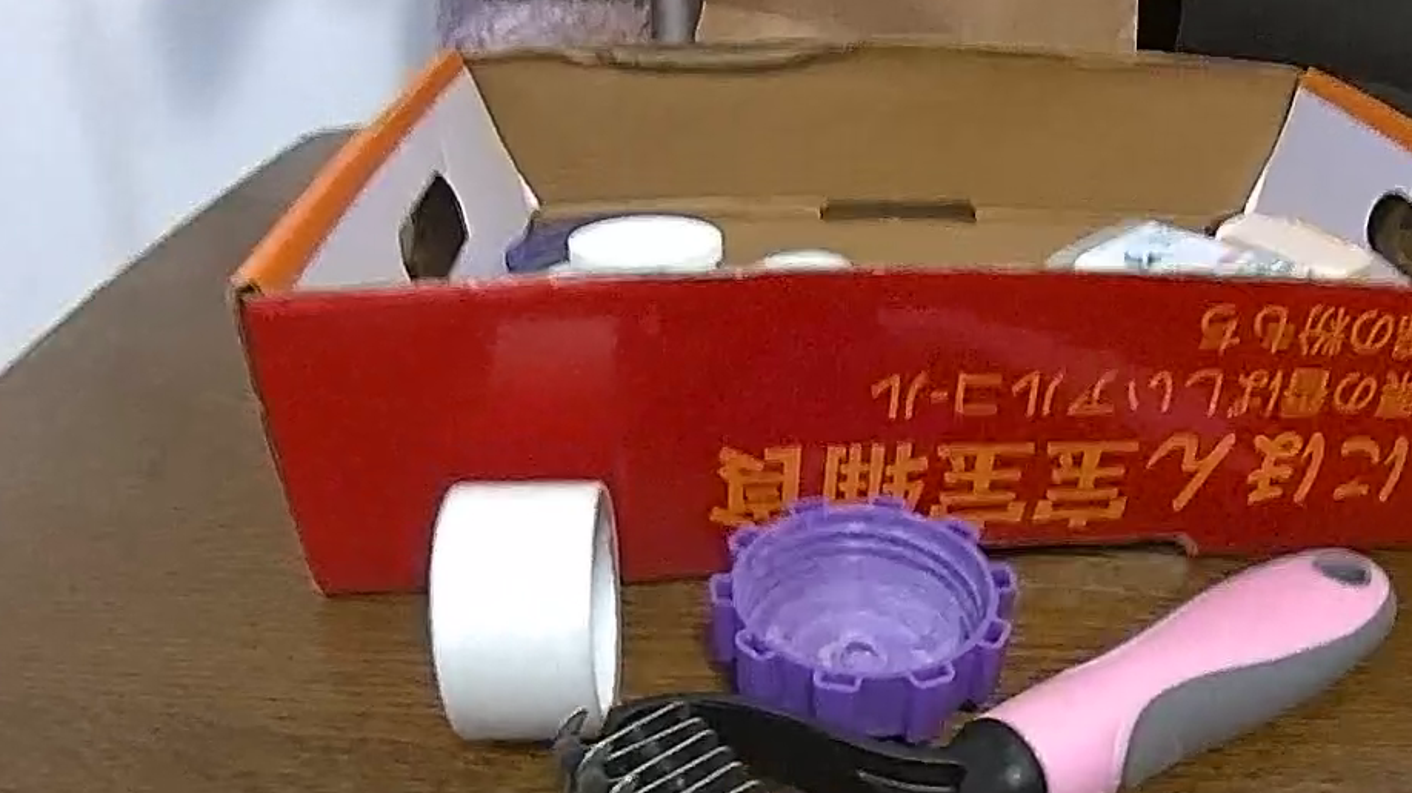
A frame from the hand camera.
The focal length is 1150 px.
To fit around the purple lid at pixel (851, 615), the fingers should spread 50 millimeters.
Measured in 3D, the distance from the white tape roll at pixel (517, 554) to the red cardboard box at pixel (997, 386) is 94 millimeters.
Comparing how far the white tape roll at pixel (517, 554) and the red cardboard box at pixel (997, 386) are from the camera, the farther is the red cardboard box.
